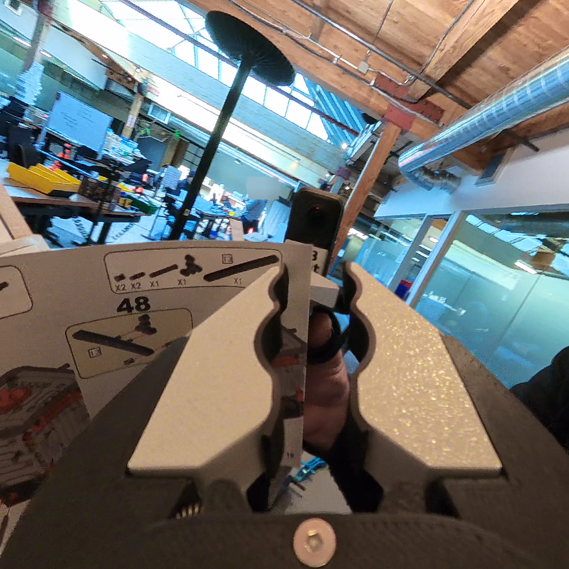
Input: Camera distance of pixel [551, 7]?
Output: 2350 mm.
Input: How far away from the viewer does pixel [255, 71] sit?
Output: 1656 mm.
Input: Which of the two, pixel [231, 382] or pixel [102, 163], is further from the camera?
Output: Pixel [102, 163].
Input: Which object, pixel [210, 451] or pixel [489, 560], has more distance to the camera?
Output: Pixel [210, 451].
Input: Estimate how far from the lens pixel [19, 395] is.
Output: 138 mm.
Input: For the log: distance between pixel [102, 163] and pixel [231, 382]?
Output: 3565 mm.
